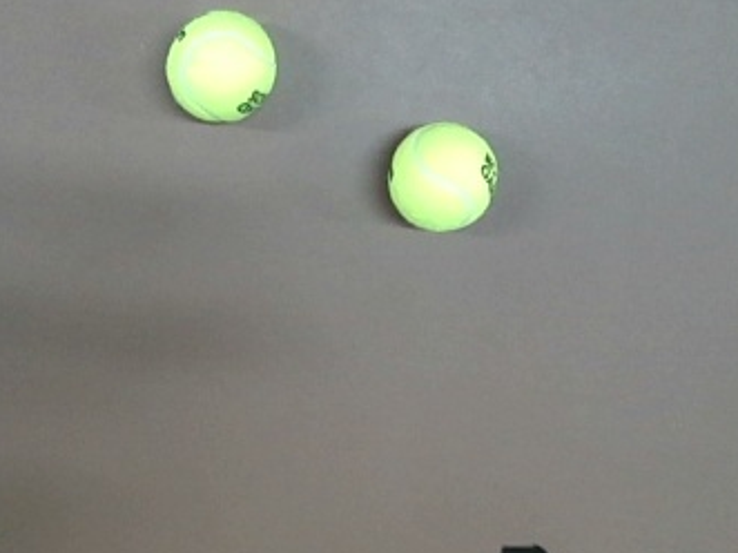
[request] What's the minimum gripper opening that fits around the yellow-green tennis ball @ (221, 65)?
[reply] 0.065 m
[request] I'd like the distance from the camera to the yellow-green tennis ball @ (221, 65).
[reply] 0.508 m
